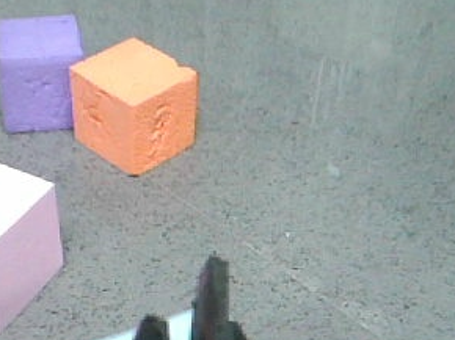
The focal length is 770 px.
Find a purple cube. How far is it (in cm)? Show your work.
Position in the image: (36, 50)
Edge pixels: (36, 18), (44, 129)
Span in the image = √((44 − 36)² + (129 − 18)²) = 111 px
Physical span ≈ 7.9 cm
Distance from the camera = focal length × physical span ÷ span in the image = 770 × 7.9 ÷ 111 = 54.8 cm
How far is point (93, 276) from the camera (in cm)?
44.6
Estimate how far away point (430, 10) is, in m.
0.719
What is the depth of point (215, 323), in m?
0.108
